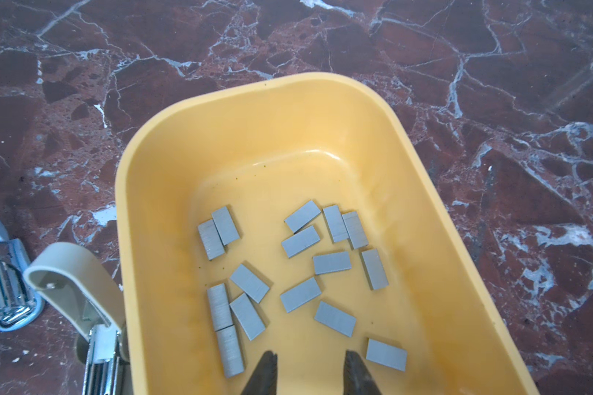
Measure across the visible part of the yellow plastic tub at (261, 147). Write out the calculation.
Physical span ≈ 17.0 cm
Edge pixels: (123, 284), (467, 252)
Span in pixels = √((467 − 123)² + (284 − 252)²) = 345 px
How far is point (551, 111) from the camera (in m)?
0.252
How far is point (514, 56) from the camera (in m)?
0.274
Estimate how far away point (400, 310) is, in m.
0.178
